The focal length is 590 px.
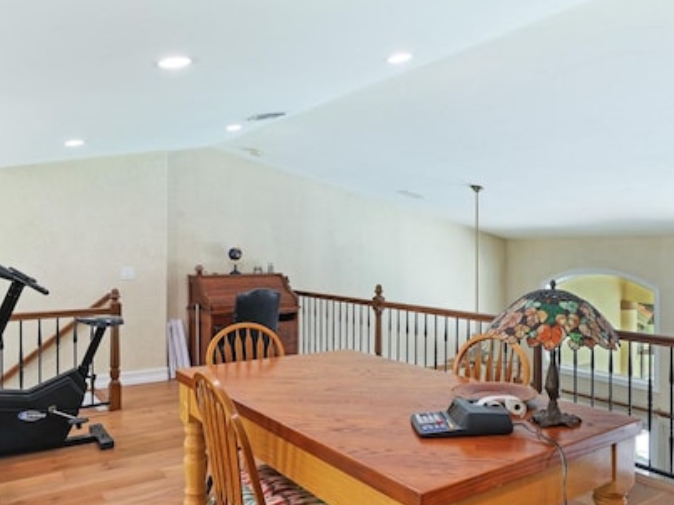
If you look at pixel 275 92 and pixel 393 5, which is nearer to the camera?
pixel 393 5

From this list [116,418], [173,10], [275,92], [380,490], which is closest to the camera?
[380,490]

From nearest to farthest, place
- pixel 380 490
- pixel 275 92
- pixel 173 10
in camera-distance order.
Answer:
pixel 380 490 → pixel 173 10 → pixel 275 92

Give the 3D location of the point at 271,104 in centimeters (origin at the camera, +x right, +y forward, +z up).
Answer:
(-42, 400, 98)

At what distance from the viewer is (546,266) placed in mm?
8798

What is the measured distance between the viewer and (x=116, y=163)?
602 centimetres

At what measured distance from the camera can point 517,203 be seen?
6.68 m

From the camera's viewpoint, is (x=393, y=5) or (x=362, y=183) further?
(x=362, y=183)

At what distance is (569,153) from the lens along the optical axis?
476cm

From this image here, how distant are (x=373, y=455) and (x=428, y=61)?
244cm

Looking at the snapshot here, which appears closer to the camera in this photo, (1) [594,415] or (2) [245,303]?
(1) [594,415]

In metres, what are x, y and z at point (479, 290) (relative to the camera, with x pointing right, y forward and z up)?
(2.25, 9.19, -0.59)

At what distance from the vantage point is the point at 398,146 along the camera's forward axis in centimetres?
545

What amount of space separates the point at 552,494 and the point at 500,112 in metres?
3.11

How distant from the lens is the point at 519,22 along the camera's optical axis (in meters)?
2.73

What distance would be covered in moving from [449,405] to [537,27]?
2.05 meters

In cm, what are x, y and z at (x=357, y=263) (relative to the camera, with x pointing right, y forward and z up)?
(29, 806, -15)

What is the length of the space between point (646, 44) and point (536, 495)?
8.20 ft

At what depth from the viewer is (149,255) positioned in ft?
20.2

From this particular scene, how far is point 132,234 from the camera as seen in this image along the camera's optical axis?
609 centimetres

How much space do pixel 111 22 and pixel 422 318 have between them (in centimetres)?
728

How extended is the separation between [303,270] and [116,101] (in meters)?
4.59

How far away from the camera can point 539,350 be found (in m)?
3.65
